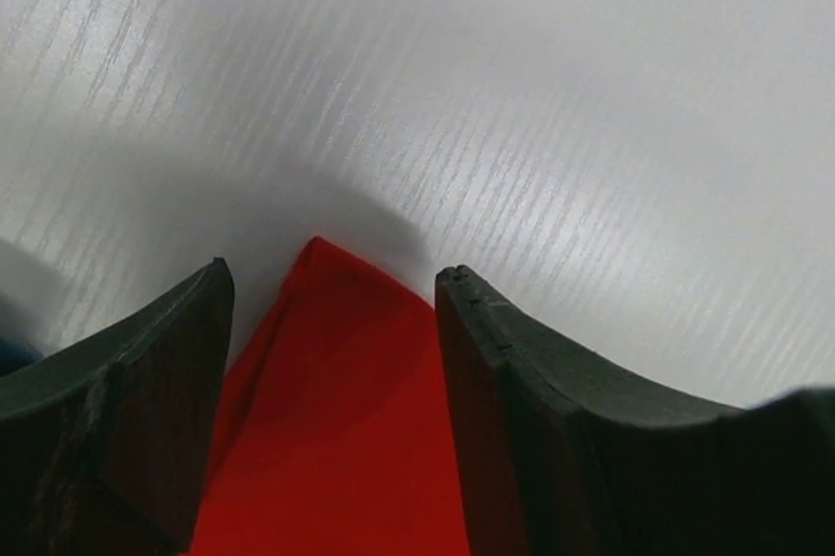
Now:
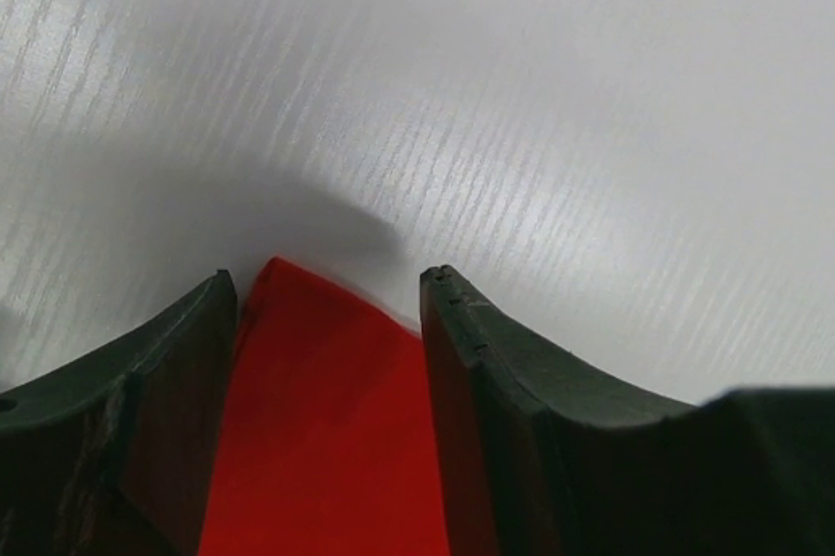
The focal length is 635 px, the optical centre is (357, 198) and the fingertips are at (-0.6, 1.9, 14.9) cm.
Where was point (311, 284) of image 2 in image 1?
[350, 268]
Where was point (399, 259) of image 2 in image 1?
[440, 247]
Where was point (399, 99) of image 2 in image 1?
[444, 92]
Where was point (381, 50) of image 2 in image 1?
[426, 48]
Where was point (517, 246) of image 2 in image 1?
[561, 239]
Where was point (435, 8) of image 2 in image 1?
[480, 9]
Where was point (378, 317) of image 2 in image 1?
[420, 306]
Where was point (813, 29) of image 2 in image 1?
out of view
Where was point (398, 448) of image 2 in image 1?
[431, 439]
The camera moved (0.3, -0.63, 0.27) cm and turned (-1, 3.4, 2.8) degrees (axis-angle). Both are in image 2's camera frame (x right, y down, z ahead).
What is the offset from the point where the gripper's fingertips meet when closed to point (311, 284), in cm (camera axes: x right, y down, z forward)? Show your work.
Match in image 1: (350, 268)
Lens distortion: small
Corrected for the turn = (350, 268) rotated by (1, -3.4, -2.8) degrees = (315, 258)
Disparity in y = 258 - 284 = -26 px
Pixels from centre = 258 - 198 = 60 px
Depth = (focal length · move down - pixels from centre · move ahead) / disparity = (635 · (-0.63) - 60 · 0.27) / (-26) = (-400.05 - 16.2) / (-26) = -416.25 / (-26) = 16.0 cm
Right of the camera = (x - centre x) · depth / focal length = (311 - 357) · 16.0 / 635 = -1.2 cm
Down from the camera = (y - centre y) · depth / focal length = (284 - 198) · 16.0 / 635 = 2.2 cm
Offset = (right, down, depth) - fingertips = (-1.2, 2.2, 16.0) - (-0.6, 1.9, 14.9) = (-0.6, 0.3, 1.1) cm
Would the fingertips close on that exact spot? maybe
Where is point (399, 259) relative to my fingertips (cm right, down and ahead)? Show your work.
Match in image 1: (440, 247)
Lens distortion: small
Corrected for the turn = (440, 247) rotated by (1, -3.4, -2.8) degrees = (404, 232)
Disparity in y = 232 - 259 = -27 px
Pixels from centre = 232 - 198 = 34 px
Depth = (focal length · move down - pixels from centre · move ahead) / disparity = (635 · (-0.63) - 34 · 0.27) / (-27) = (-400.05 - 9.18) / (-27) = -409.23 / (-27) = 15.2 cm
Right of the camera = (x - centre x) · depth / focal length = (399 - 357) · 15.2 / 635 = 1.0 cm
Down from the camera = (y - centre y) · depth / focal length = (259 - 198) · 15.2 / 635 = 1.5 cm
Offset = (right, down, depth) - fingertips = (1.0, 1.5, 15.2) - (-0.6, 1.9, 14.9) = (1.6, -0.4, 0.3) cm
Would the fingertips close on that exact spot? yes
